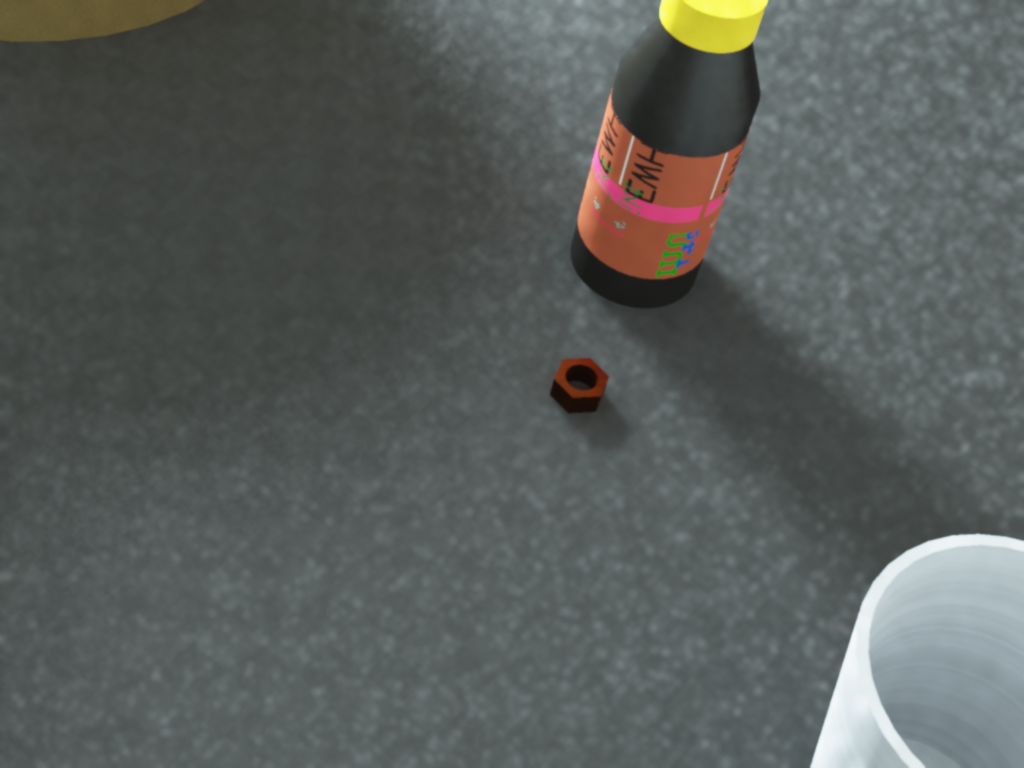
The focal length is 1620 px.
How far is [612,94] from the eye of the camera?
0.512 metres

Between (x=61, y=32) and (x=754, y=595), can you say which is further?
(x=61, y=32)

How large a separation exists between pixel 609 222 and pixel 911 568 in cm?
17.7

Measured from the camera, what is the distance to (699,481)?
1.680ft

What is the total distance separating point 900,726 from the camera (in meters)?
0.456

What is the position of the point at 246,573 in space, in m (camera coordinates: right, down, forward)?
(-0.076, 0.054, 0.465)

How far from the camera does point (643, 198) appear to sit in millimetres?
517

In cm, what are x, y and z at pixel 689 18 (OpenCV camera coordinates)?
(5.2, -10.7, 47.4)

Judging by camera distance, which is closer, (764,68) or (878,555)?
(878,555)

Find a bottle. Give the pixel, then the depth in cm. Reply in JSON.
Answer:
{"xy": [668, 151], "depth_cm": 50.1}

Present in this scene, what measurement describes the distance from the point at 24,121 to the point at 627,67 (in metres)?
0.217

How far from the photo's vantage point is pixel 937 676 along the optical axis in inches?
17.38

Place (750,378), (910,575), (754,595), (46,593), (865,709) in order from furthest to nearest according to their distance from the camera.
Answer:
(750,378) → (754,595) → (46,593) → (910,575) → (865,709)

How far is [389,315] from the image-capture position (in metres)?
0.536

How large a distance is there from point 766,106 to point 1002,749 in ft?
0.938

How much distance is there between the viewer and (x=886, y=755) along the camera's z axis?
1.215 feet

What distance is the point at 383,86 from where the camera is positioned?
607 mm

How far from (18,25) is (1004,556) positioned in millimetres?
391
